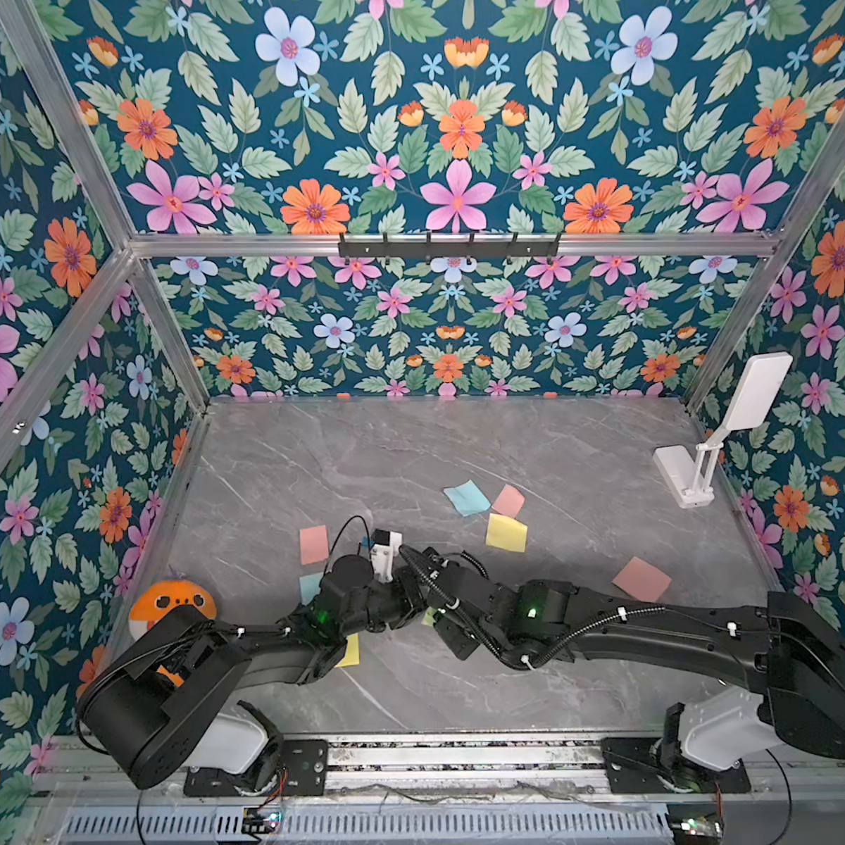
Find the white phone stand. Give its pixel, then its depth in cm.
(762, 375), 81.6 cm
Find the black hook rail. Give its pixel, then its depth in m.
(386, 248), 0.936 m
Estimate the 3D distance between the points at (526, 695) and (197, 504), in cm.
72.4
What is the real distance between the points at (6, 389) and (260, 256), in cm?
47.4
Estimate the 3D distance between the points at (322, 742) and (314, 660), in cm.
22.7
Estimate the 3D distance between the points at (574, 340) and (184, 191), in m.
0.814
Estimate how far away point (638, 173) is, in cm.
86.5
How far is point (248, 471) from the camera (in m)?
1.101
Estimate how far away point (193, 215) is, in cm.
91.7
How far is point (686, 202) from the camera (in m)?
0.904
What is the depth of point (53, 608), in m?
0.797
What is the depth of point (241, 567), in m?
0.959
